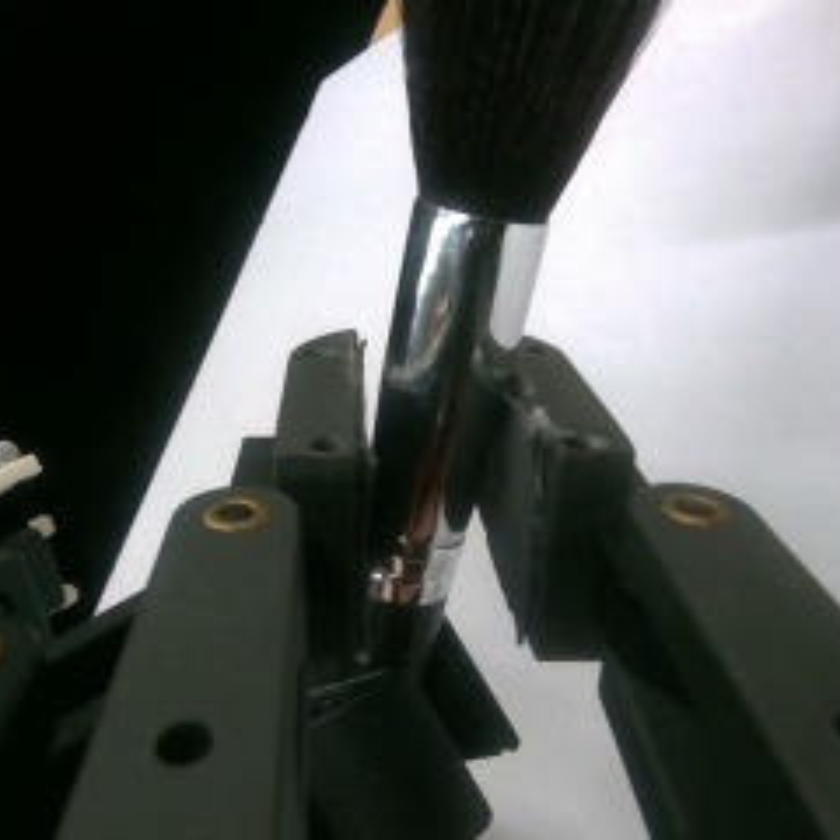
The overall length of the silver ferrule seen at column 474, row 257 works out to 4.6 cm.
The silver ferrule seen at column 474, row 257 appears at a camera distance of 8.6 cm.
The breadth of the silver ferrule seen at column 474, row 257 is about 1.3 cm.
